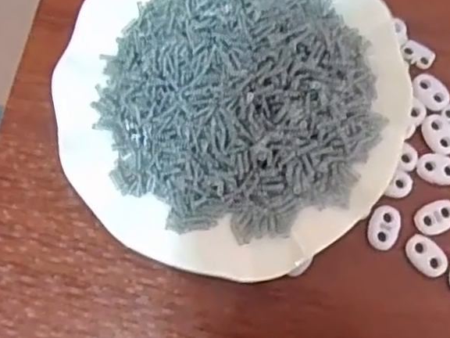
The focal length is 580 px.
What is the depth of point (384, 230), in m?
0.304
